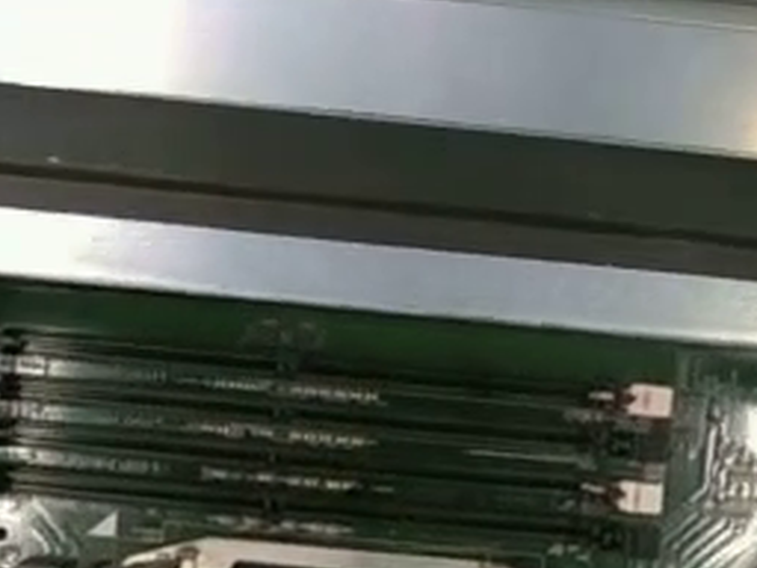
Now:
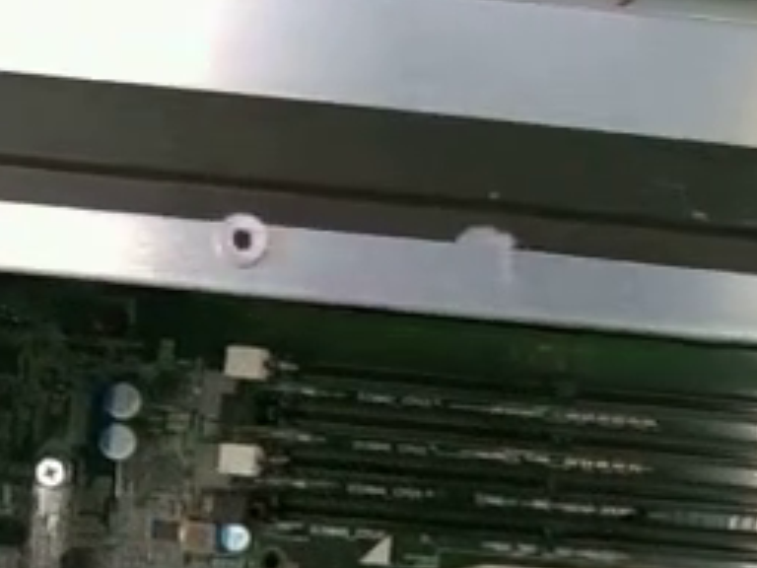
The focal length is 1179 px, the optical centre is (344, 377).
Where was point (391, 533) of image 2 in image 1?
[118, 506]
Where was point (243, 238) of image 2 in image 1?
out of view
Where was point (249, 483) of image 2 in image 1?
out of view
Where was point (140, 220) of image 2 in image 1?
out of view
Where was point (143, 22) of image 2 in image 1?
out of view
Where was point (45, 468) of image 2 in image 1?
out of view
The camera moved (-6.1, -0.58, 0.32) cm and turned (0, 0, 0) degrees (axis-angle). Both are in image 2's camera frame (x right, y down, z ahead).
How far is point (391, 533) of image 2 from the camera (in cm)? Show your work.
In image 1: (118, 506)
Lens distortion: small
Without the rotation = (118, 506) rotated by (0, 0, 0) degrees = (118, 506)
Shift in x = 118 - 391 = -273 px
Pixels from centre = 118 - 344 = -226 px
Depth = (focal length · move right - pixels from centre · move ahead) / shift = (1179 · (-6.1) - (-226) · 0.32) / (-273) = (-7191.9 - (-72.32)) / (-273) = -7119.58 / (-273) = 26.1 cm
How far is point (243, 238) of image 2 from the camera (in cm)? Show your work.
In image 1: out of view, so can't triangulate
Depth by eye ≈ 11.1 cm
